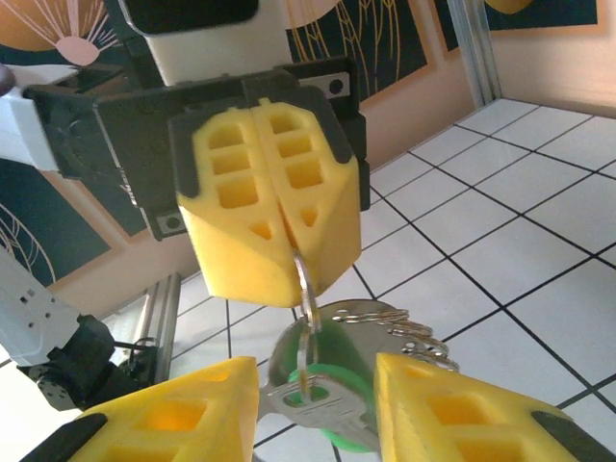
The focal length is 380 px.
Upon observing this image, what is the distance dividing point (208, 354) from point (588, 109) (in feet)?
2.158

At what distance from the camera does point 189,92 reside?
0.135 m

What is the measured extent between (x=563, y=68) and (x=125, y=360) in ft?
2.647

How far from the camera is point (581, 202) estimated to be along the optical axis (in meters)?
0.419

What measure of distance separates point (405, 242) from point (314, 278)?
1.434 ft

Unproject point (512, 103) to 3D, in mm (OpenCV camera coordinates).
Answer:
(363, -233, 668)

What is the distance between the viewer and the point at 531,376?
304 millimetres

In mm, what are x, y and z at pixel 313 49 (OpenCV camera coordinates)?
(10, -323, 659)

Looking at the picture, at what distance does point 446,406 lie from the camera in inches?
2.78

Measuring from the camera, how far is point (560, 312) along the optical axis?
0.334m

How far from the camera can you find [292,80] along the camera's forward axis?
0.437ft

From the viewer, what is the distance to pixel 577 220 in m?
0.402

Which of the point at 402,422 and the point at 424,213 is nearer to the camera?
the point at 402,422

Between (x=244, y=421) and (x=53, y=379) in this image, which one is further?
(x=53, y=379)

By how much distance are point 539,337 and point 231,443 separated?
1.126 feet

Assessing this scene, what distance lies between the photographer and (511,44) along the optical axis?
64.2 cm

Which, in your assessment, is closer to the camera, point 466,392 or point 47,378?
point 466,392

